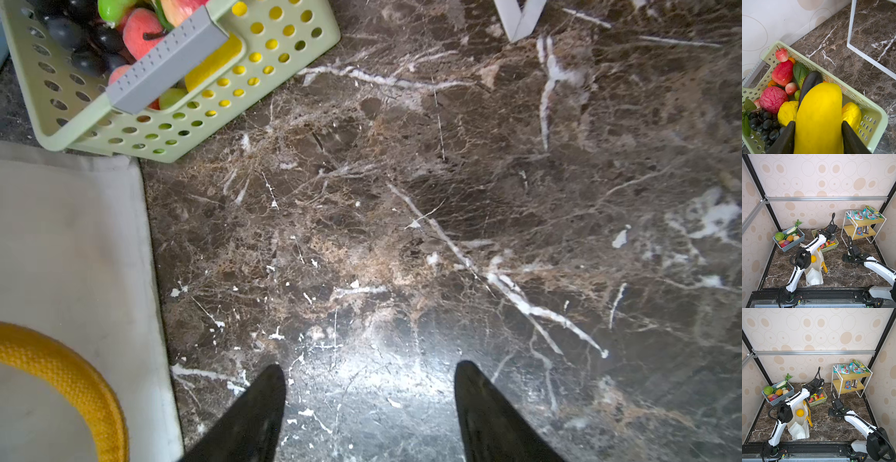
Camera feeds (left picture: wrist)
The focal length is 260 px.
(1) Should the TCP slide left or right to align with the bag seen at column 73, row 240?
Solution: Left.
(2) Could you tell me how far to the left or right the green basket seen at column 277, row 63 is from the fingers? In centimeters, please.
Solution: 6.7 cm to the left.
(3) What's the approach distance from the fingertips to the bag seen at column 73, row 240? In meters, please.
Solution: 0.129 m.
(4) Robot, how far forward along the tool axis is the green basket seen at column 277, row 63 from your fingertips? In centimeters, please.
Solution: 16.4 cm.
